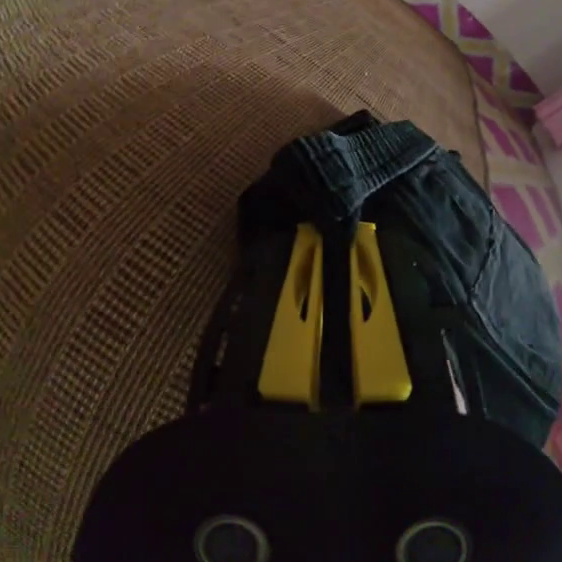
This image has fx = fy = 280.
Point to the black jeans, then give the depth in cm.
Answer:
column 449, row 257, 25.3 centimetres
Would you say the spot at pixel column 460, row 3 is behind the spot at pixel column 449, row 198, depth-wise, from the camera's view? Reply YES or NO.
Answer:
YES
